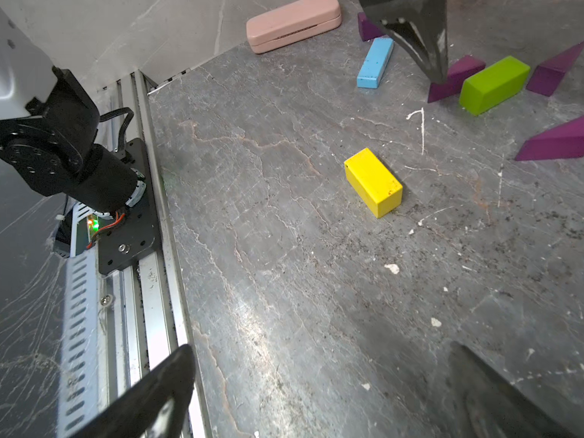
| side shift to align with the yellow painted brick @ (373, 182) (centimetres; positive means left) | -4.2 |
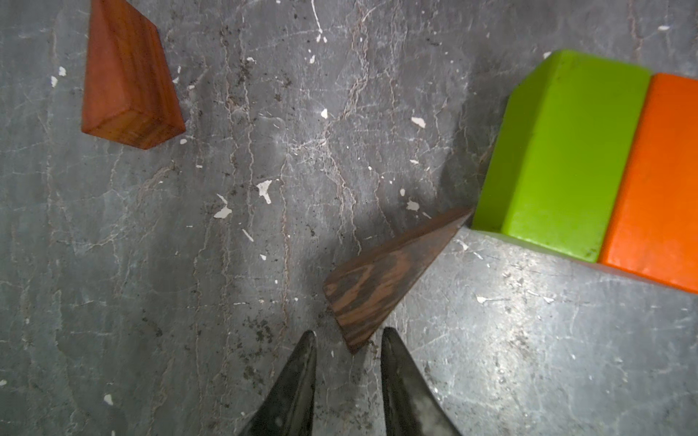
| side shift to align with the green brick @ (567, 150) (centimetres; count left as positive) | -7.0 |
